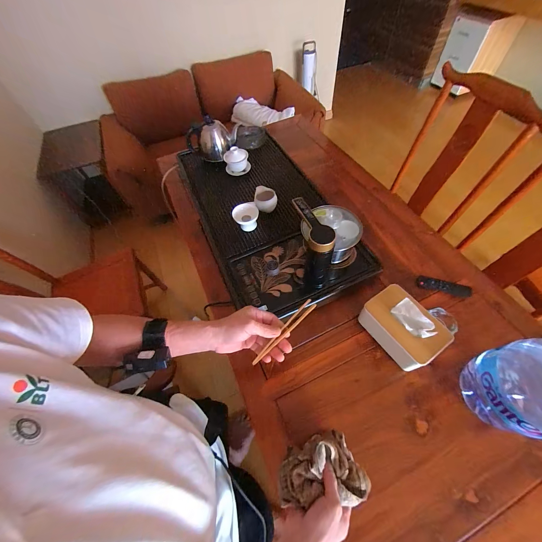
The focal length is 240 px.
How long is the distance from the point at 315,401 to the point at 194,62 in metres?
2.48

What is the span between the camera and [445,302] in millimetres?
701

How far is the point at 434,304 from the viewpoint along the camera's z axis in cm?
71.2

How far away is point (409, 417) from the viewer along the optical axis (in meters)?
0.56

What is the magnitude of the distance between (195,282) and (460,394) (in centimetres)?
149.0

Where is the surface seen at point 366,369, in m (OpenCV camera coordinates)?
(0.246, 0.252, 0.624)

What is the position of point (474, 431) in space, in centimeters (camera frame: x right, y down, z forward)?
(45.6, 35.9, 54.4)

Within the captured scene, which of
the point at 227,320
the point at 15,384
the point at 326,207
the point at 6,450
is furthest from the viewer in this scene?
the point at 326,207

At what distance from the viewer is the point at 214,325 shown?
1.445 feet

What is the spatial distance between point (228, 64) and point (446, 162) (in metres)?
1.90

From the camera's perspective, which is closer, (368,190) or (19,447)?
(19,447)

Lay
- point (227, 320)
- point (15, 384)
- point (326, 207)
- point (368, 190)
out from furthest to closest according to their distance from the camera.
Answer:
point (368, 190) > point (326, 207) > point (227, 320) > point (15, 384)

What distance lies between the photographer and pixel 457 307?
0.70 metres

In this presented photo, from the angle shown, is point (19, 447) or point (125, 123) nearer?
point (19, 447)

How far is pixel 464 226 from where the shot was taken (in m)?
1.29

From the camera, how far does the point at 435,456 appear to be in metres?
0.52

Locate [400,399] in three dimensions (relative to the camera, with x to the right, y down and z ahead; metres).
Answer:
(0.312, 0.308, 0.583)

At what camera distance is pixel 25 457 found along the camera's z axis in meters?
0.18

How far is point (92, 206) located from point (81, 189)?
148 mm

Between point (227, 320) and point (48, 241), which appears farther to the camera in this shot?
point (48, 241)

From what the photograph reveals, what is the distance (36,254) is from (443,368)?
2.71 metres

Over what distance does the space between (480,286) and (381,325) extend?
0.40 metres

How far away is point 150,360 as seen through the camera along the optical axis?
391 mm
